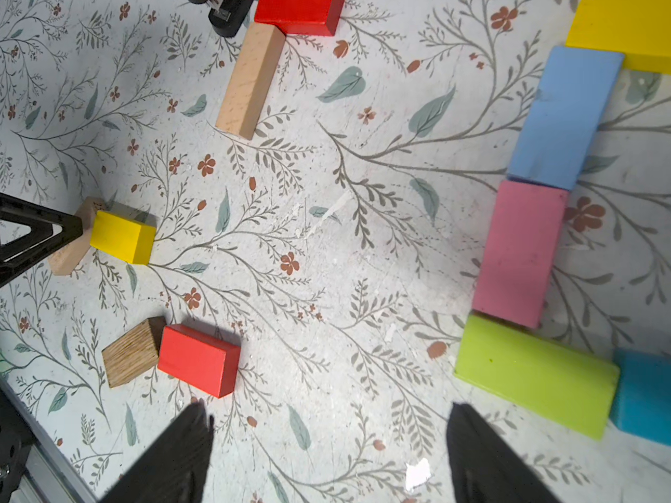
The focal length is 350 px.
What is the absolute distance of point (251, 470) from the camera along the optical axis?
23.8cm

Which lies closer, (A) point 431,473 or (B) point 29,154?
(A) point 431,473

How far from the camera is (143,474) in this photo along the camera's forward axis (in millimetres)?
72

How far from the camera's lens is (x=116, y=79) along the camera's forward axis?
1.056 feet

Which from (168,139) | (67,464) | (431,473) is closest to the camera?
(431,473)

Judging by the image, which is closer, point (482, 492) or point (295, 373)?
point (482, 492)

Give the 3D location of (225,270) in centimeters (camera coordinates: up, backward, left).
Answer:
(-1.2, -25.5, 8.0)

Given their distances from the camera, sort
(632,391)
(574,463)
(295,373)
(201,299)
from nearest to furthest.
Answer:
(632,391), (574,463), (295,373), (201,299)

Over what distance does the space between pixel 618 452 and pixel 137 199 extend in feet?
1.144

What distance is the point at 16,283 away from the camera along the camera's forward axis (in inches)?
14.54

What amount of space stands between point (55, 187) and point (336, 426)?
0.355 metres

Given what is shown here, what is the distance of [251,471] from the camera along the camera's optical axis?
23.8cm

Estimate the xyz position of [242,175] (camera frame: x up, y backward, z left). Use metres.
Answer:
(0.053, -0.254, 0.069)

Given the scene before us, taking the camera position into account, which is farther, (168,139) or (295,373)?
(168,139)

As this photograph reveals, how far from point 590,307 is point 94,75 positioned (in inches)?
17.39

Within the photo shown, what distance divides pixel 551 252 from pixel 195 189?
0.792ft

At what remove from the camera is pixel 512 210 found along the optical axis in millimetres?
166

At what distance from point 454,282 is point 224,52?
0.776 ft

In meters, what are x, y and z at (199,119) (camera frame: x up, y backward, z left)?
(0.100, -0.275, 0.110)

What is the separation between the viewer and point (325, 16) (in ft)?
0.702

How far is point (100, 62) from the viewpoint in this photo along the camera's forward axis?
33.5cm

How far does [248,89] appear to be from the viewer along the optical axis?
0.237m

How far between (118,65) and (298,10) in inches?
8.27
